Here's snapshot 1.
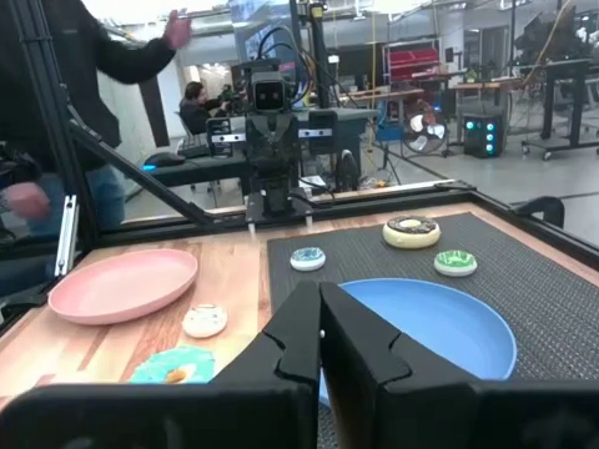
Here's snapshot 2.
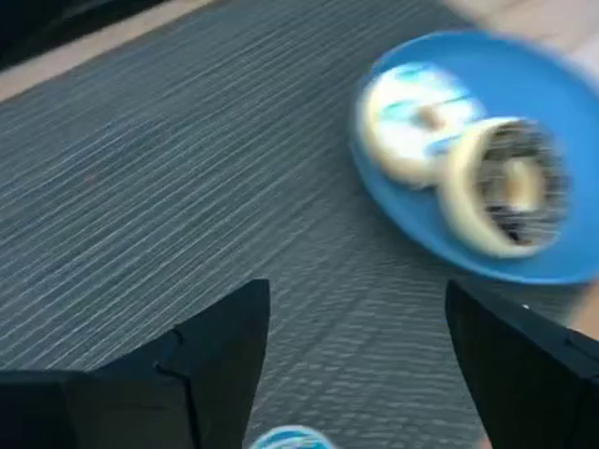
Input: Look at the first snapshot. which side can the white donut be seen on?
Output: left
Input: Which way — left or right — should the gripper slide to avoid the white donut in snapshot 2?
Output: left
